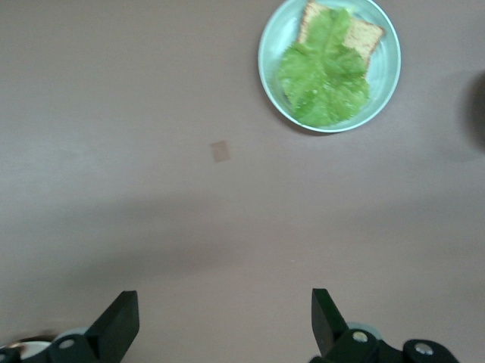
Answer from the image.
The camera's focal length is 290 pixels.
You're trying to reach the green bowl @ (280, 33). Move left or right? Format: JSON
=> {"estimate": "right"}
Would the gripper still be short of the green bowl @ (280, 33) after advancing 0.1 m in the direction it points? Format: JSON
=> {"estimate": true}
